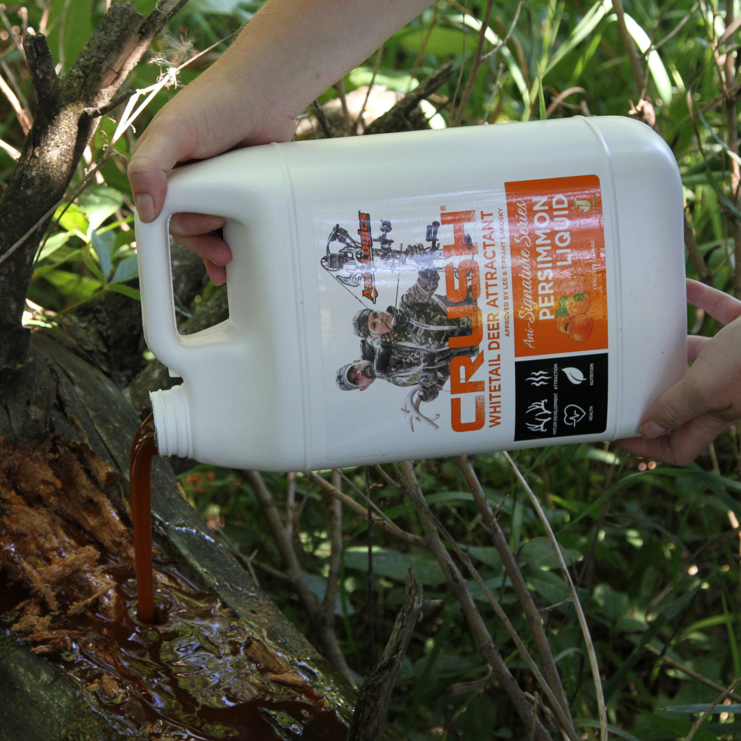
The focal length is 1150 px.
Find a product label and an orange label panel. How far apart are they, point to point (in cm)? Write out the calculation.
Product label: at (465, 317), depth ≈ 62.0 cm
Orange label panel: at (558, 265), depth ≈ 62.4 cm
Gap in the image plane ≈ 5.8 cm
Depth gap = 62.4 - 62.0 = 0.4 cm
Total distance = sqrt(gap in the image plane^2 + depth gap^2) = sqrt(5.8^2 + 0.4^2) = 5.8 cm
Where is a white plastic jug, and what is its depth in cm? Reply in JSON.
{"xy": [425, 295], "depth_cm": 61.7}
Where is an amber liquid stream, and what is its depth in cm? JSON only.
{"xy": [144, 518], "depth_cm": 69.1}
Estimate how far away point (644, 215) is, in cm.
63.2
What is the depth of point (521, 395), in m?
0.635
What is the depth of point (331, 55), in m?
0.678
